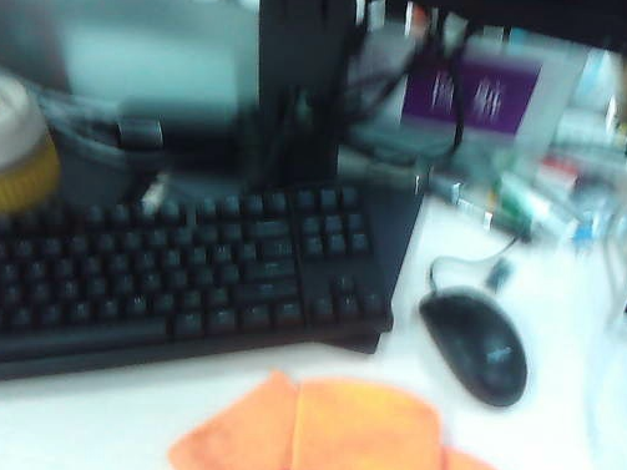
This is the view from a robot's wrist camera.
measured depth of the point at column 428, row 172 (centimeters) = 57.7
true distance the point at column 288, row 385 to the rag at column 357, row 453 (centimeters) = 7.3
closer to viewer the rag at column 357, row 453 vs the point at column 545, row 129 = rag at column 357, row 453
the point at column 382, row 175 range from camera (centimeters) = 57.9
